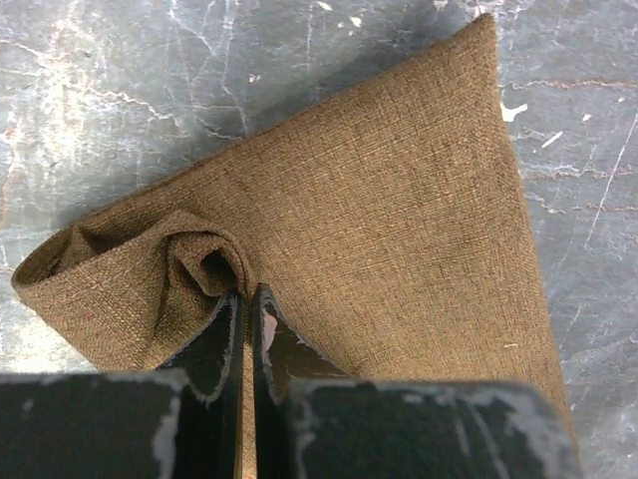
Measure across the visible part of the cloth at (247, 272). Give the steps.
True size: about 16.7 cm
Edges: (39, 313), (527, 219)
Size in the image = sqrt((527 - 39)^2 + (313 - 219)^2) = 497 px
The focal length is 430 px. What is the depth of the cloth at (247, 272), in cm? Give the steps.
Depth = focal length * true size / size in the image = 430 * 16.7 / 497 = 14.4 cm
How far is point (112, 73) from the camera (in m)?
0.126
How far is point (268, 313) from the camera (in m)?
0.112
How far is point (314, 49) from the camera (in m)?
0.131
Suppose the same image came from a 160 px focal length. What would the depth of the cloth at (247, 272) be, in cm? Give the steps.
Depth = focal length * true size / size in the image = 160 * 16.7 / 497 = 5.4 cm
